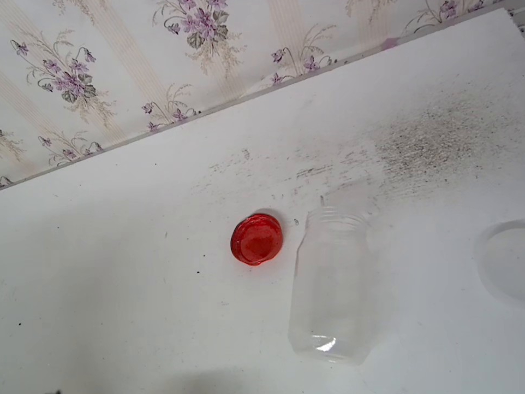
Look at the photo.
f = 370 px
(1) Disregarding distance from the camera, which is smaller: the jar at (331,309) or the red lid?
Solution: red lid
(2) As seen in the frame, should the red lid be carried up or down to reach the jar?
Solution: down
